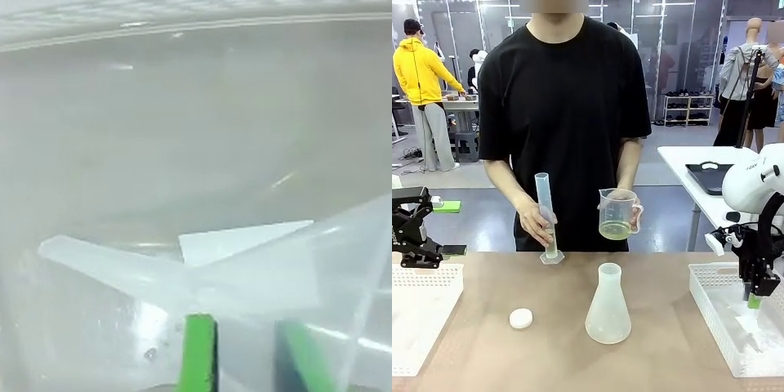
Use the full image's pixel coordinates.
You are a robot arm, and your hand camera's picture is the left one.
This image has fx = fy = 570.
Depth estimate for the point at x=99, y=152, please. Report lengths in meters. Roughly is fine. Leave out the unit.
0.21

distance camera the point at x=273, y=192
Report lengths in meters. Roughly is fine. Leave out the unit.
0.20

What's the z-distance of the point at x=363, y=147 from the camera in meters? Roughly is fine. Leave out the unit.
0.18

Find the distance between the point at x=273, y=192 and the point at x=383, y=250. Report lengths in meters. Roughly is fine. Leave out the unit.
0.04

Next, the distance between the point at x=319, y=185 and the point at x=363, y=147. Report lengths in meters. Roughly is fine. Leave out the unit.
0.02

